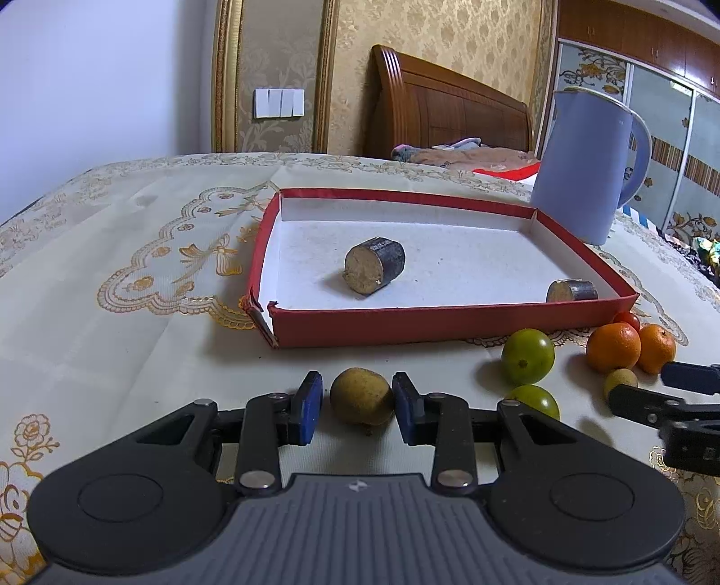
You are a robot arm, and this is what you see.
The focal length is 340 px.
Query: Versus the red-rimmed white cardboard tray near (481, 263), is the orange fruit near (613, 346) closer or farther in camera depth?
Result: closer
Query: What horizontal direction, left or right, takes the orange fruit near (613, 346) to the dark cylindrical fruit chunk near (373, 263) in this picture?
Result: left
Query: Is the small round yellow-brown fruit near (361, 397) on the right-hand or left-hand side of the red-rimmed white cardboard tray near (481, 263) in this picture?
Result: left
